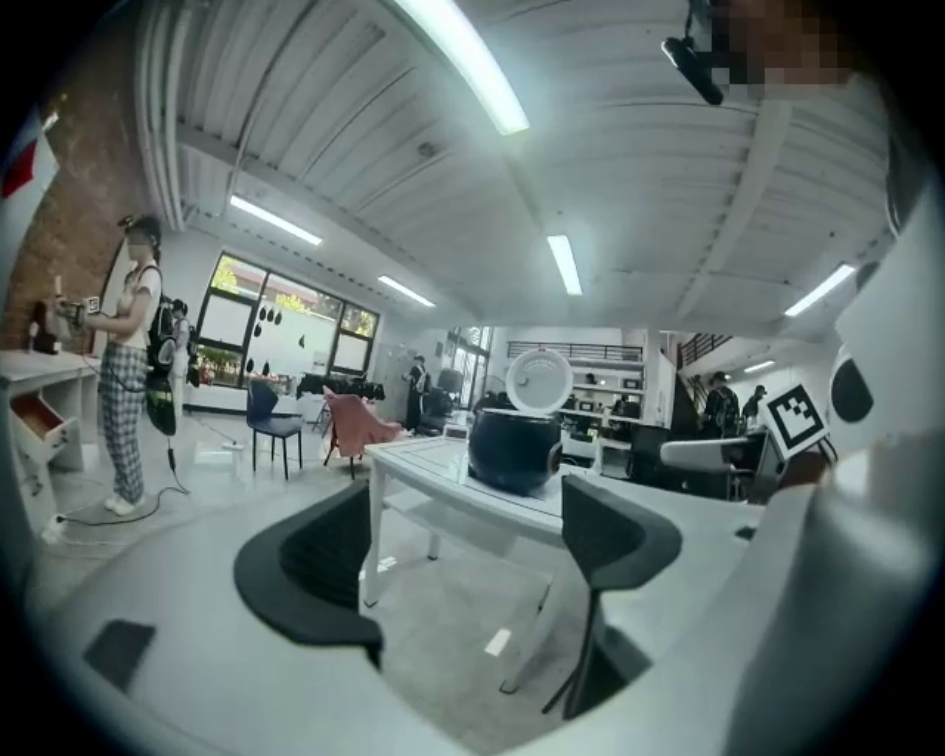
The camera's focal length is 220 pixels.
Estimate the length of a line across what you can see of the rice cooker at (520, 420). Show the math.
True size ≈ 23.8 cm
Edges: (479, 414), (559, 426)
Apparent size = √((559 − 479)² + (426 − 414)²) = 81 px
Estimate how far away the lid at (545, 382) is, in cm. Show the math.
True size ≈ 25.7 cm
Edges: (507, 382), (572, 382)
Apparent size = 572 − 507 = 65 px
Depth = focal length × true size ÷ apparent size = 220 × 25.7 ÷ 65 = 87.0 cm
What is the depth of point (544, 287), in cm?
332.2
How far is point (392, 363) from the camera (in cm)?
482.7
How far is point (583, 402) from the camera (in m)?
3.389
